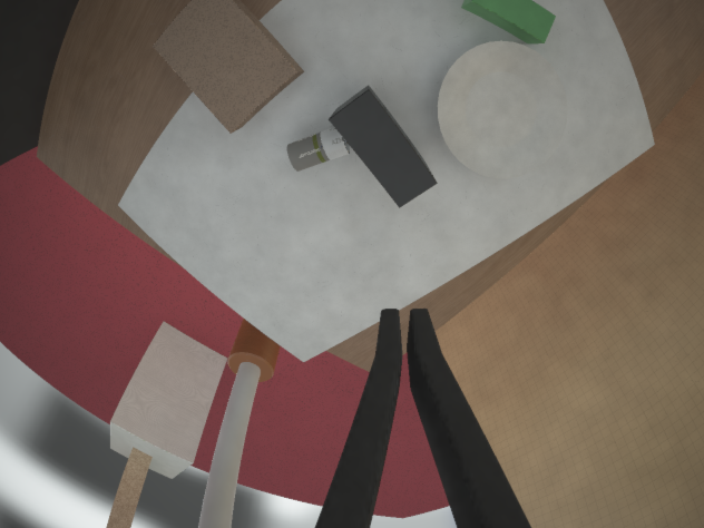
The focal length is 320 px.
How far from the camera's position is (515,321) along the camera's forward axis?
25.69 inches

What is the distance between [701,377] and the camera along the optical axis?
0.245m

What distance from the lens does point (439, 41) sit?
0.894 feet

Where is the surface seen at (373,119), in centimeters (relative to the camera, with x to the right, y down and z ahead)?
(1.7, -12.1, 25.1)

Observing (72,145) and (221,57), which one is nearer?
(221,57)

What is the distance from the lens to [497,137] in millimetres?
324

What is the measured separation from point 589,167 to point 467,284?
24.7 cm

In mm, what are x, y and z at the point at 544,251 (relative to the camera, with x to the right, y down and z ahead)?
(462, -31, 680)

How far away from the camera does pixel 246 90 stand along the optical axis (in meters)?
0.278

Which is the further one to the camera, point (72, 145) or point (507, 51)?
point (72, 145)

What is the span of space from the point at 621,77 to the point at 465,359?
0.665 meters

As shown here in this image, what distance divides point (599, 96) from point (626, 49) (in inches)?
3.35

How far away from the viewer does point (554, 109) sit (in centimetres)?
28.8

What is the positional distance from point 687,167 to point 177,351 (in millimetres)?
2206

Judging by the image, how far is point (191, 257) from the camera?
44.2 cm

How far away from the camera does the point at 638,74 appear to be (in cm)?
24.7

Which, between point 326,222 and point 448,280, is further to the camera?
point 448,280
